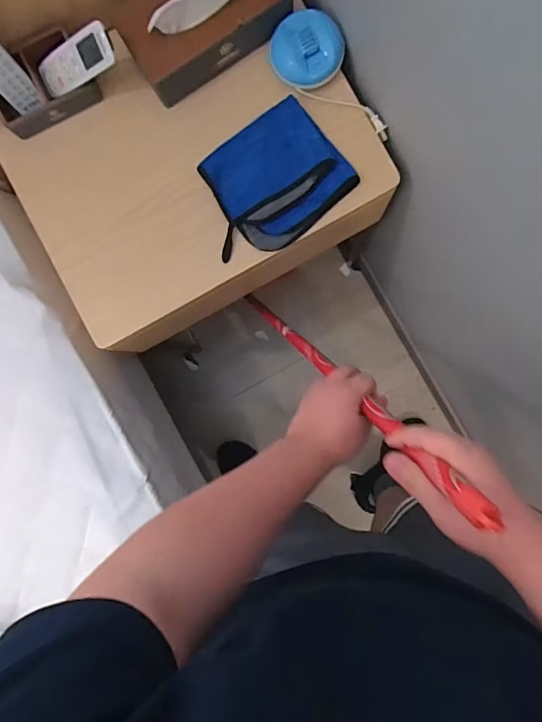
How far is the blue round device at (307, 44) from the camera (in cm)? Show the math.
Opposite edges: (306, 9), (306, 90)
True span ≈ 12.6 cm
Span in pixels = 90 - 9 = 81 px
Focal length ≈ 460 px
Distance from the camera = focal length * true span / span in pixels = 460 * 12.6 / 81 = 71.6 cm
